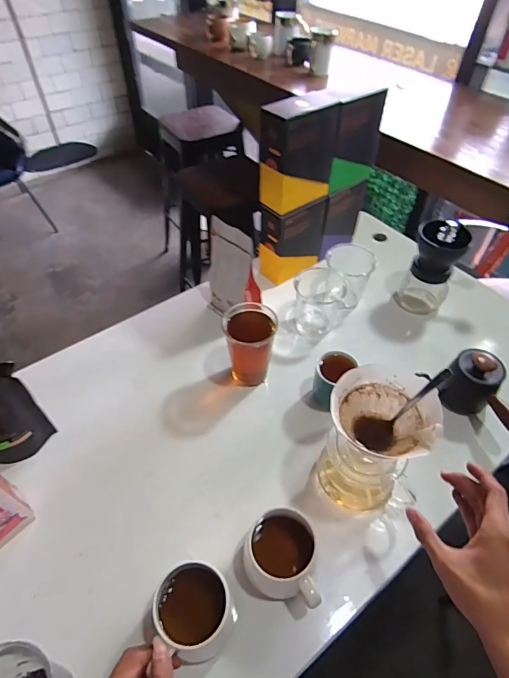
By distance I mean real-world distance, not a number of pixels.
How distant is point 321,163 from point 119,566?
0.68 metres

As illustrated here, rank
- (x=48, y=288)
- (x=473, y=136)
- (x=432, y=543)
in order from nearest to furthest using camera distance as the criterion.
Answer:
(x=432, y=543)
(x=473, y=136)
(x=48, y=288)

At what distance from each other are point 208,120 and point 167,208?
0.50 metres

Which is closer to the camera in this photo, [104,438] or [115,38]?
[104,438]

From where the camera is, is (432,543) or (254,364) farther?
(254,364)

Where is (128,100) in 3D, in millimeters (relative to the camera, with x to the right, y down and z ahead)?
(-766, -1452, 2458)

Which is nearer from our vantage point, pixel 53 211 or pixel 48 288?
pixel 48 288

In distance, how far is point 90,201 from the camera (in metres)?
2.51

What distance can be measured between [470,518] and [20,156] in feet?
7.70

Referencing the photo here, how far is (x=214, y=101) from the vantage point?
2.05 metres

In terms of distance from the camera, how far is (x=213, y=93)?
6.719ft

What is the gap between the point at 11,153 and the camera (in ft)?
6.68

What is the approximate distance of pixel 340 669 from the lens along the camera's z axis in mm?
1092

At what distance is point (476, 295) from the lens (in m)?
0.83

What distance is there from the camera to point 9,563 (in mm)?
528

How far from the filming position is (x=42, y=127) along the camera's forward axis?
2364 millimetres

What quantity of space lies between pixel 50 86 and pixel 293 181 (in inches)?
89.75

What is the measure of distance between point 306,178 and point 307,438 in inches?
17.09

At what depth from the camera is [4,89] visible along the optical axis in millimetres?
2168

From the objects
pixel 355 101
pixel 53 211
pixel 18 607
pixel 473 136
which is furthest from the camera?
pixel 53 211

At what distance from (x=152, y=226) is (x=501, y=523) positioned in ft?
6.79

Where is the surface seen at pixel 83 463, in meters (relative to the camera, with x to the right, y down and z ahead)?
(-0.267, 0.195, 0.632)

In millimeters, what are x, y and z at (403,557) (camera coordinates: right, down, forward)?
(189, 277, 513)
